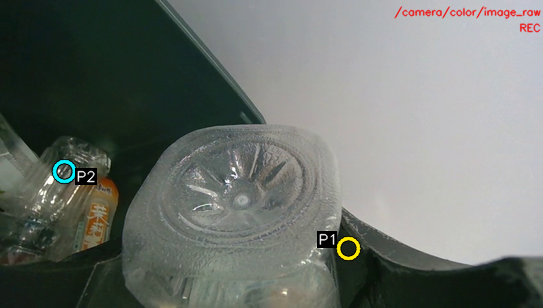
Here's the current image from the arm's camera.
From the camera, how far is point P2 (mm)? 325
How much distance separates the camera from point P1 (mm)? 91
